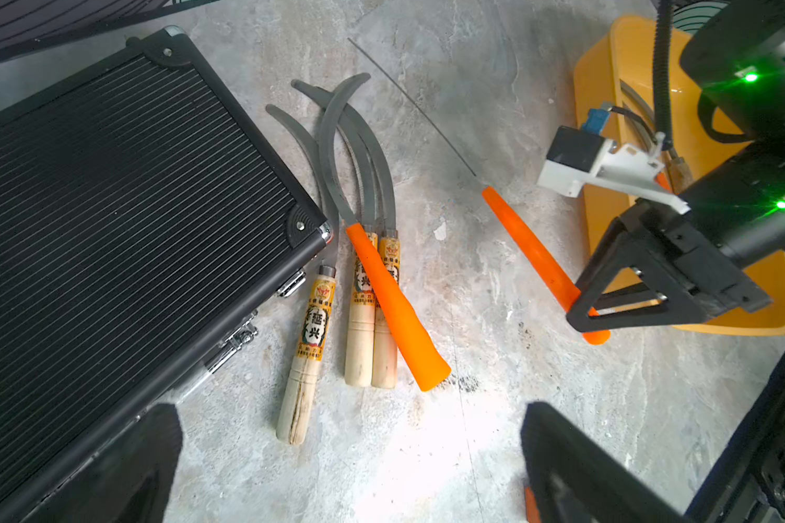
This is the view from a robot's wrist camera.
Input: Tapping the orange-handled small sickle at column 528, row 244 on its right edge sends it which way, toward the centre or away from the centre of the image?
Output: Toward the centre
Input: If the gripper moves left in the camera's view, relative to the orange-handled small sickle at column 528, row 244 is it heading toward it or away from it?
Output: Away from it
